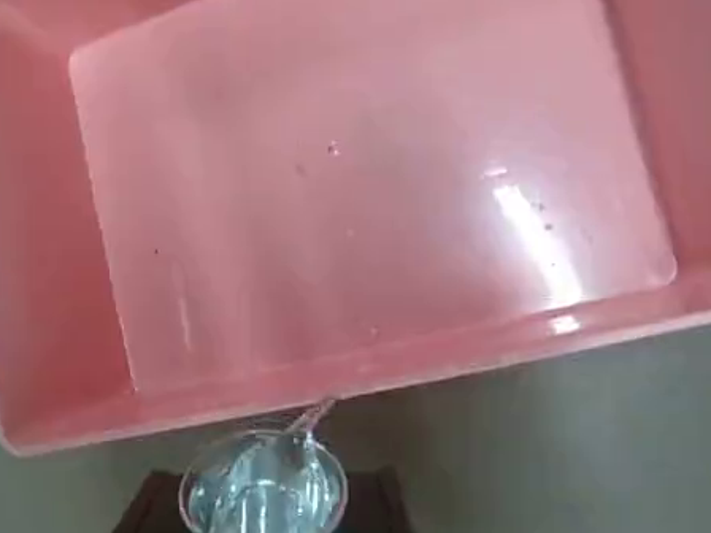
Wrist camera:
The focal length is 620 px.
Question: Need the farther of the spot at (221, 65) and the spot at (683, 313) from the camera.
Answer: The spot at (221, 65)

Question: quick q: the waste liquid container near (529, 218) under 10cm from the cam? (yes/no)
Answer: No

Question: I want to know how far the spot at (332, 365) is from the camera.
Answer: Around 32.6cm

